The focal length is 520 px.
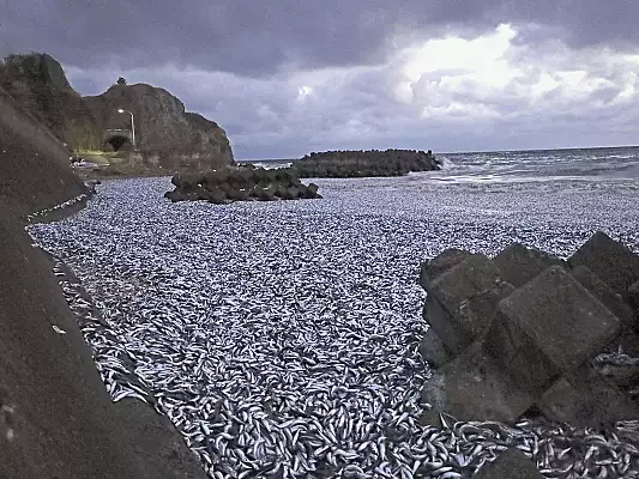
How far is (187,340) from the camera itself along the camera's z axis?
4.83 m

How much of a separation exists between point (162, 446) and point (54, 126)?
5146 centimetres

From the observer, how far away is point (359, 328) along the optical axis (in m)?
5.17

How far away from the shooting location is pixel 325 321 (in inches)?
212

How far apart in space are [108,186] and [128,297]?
87.2 ft

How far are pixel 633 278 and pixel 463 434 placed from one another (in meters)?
1.97

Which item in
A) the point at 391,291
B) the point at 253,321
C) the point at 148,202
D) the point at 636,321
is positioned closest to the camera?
the point at 636,321

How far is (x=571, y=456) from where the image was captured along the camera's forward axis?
10.2 feet

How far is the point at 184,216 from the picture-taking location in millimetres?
15366

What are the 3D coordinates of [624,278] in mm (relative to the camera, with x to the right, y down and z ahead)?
(2417, 309, 4059)

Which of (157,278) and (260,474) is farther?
(157,278)

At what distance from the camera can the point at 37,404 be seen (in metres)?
1.97

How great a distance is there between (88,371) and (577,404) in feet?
9.90

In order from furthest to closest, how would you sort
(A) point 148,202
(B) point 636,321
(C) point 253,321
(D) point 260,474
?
(A) point 148,202 > (C) point 253,321 > (B) point 636,321 > (D) point 260,474

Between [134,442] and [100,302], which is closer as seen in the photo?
[134,442]

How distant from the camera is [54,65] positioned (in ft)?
195

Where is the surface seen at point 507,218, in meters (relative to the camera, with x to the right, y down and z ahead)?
(5.81, -0.65, 15.82)

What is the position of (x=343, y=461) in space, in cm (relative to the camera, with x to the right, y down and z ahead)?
(15, 135, 313)

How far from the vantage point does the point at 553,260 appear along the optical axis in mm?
4326

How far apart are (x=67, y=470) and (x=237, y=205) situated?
694 inches

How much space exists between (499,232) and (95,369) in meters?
10.3

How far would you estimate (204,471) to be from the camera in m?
2.99
